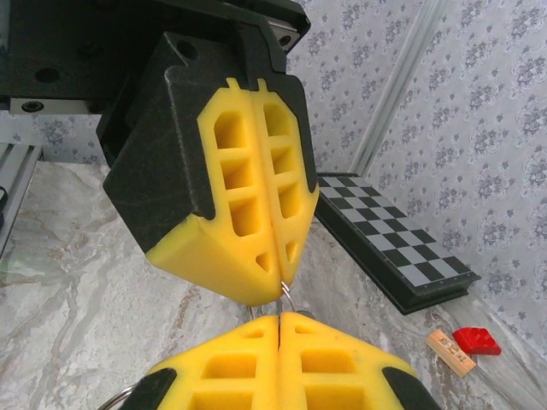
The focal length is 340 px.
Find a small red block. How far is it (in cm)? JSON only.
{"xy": [475, 341], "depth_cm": 47.0}
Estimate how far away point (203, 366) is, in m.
0.067
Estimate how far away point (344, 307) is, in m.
0.480
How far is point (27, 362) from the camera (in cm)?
30.5
